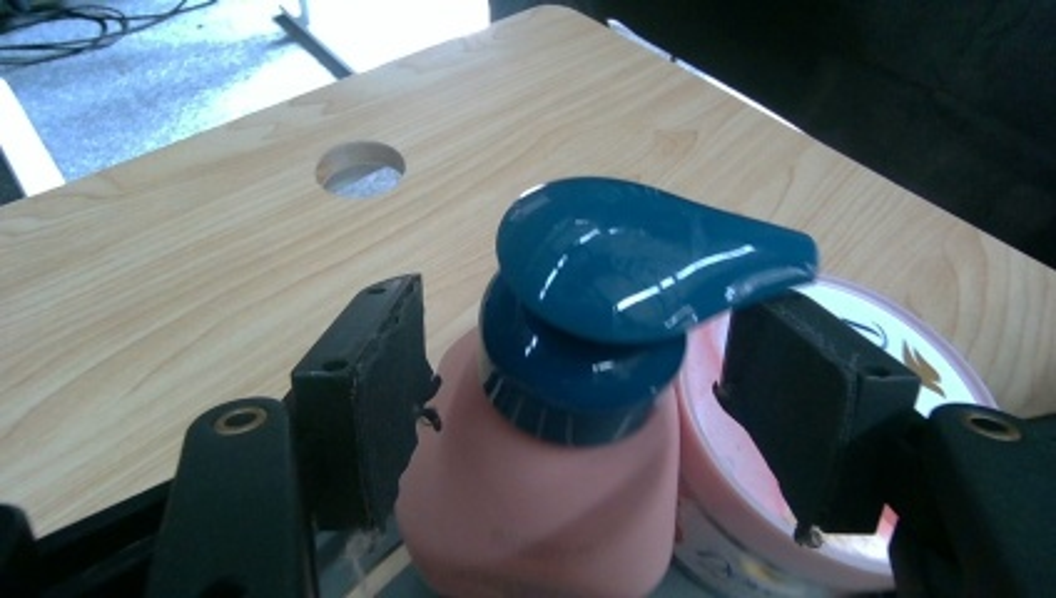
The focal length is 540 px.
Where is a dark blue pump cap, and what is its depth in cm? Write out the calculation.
Location: (574, 387)
Endpoints: (481, 344), (654, 402)
Size in the image = √((654 − 481)² + (402 − 344)²) = 182 px
Real size ≈ 2.7 cm
Distance = focal length × real size ÷ size in the image = 540 × 2.7 ÷ 182 = 8.0 cm
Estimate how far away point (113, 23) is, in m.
1.515
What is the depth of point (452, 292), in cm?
26.0
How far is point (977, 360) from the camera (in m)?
0.262
